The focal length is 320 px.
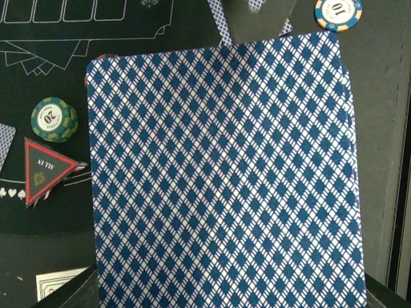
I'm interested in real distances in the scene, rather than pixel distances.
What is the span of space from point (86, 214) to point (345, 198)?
270 millimetres

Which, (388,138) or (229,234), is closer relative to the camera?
(229,234)

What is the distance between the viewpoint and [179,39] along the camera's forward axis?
307mm

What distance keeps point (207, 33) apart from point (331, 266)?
274 millimetres

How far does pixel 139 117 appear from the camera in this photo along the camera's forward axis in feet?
0.25

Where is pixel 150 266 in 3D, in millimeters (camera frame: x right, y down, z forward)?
(-13, 26, 72)

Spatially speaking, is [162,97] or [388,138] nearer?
[162,97]

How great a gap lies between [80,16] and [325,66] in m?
0.33

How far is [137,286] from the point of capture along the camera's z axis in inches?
2.85

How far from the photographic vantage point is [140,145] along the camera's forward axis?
0.08 metres

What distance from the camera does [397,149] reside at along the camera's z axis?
0.25 metres

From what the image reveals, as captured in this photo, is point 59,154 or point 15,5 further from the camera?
point 15,5

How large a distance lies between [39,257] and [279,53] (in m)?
0.31

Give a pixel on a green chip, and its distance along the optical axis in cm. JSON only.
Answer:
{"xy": [54, 118], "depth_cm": 30.2}

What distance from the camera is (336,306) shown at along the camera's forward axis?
6.5 centimetres

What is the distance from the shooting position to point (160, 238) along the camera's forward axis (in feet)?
0.24

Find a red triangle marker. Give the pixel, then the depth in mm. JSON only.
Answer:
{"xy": [46, 169], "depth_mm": 298}

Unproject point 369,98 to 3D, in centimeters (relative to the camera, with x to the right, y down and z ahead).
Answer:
(13.9, -4.7, 26.1)

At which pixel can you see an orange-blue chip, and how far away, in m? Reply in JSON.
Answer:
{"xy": [338, 10], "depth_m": 0.278}

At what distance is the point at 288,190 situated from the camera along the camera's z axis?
0.229ft
